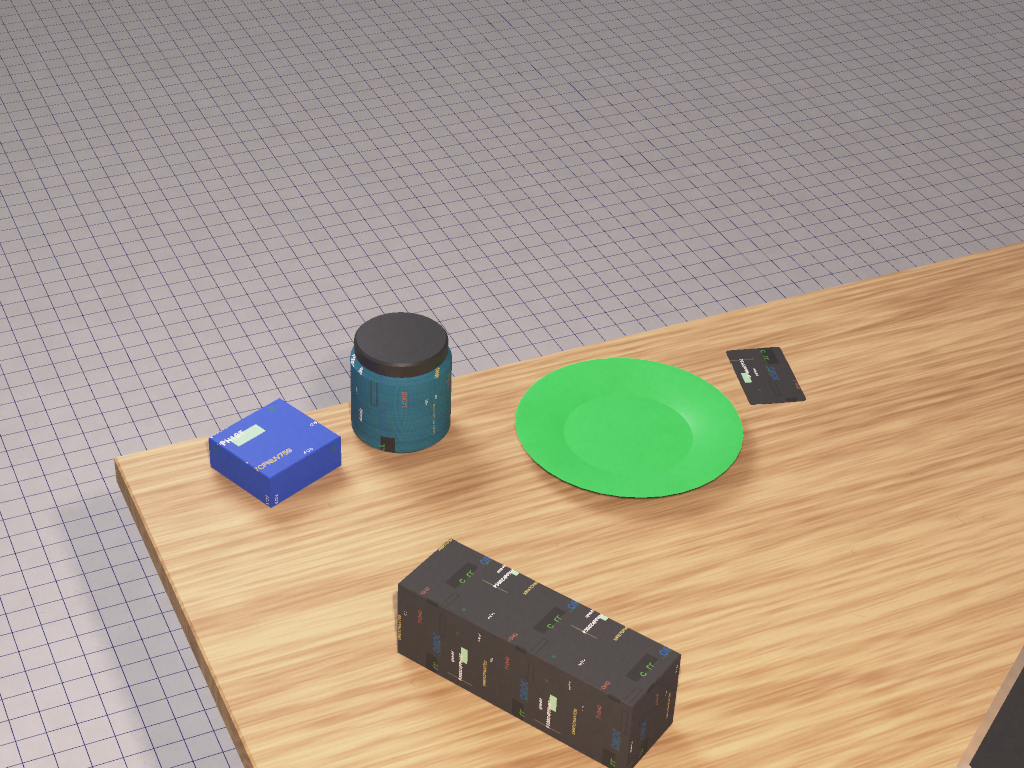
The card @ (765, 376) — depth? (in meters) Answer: 1.74 metres
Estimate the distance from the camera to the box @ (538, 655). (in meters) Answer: 1.33 metres
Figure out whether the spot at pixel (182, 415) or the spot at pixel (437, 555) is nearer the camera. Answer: the spot at pixel (437, 555)
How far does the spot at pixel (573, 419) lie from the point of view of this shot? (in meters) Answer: 1.67 metres
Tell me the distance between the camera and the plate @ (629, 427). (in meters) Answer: 1.66 metres
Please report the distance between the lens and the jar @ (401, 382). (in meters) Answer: 1.58 metres
